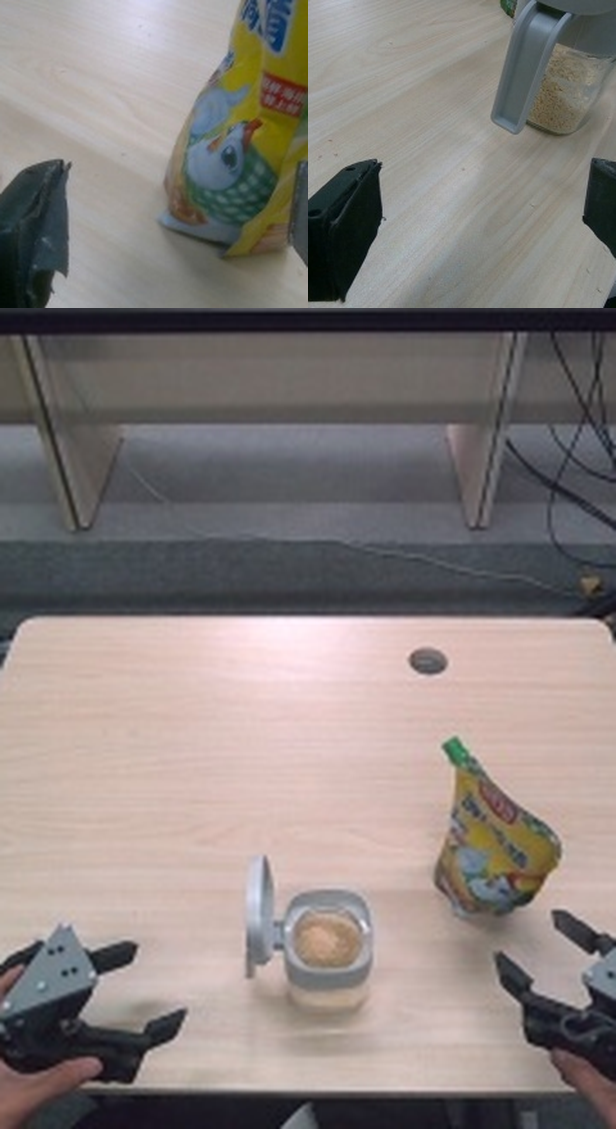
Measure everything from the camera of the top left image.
As the crow flies, the pouch located at (267,115) to point (196,254) is eleven centimetres.
The camera depth at point (91,296) is nineteen centimetres.
Measured from the camera, the farther of point (44,55) and the pouch located at (267,115) is point (44,55).
